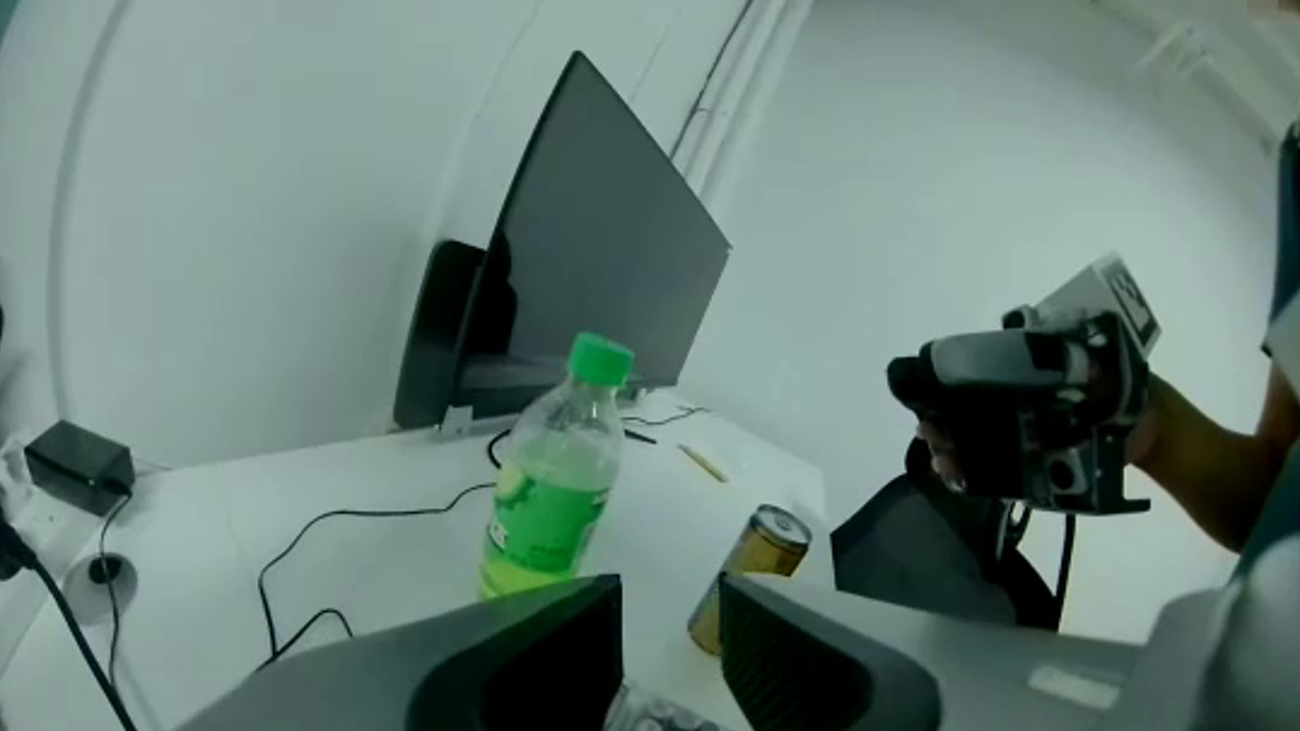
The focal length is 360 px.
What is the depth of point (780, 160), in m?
1.068
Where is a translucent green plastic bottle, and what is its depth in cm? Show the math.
Location: (548, 478)
Opposite edges: (505, 457), (614, 486)
Apparent size = √((614 - 505)² + (486 - 457)²) = 113 px
Real size ≈ 5.5 cm
Distance = focal length × real size / apparent size = 360 × 5.5 / 113 = 17.5 cm
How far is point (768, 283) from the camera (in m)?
1.145
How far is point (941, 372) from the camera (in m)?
0.151
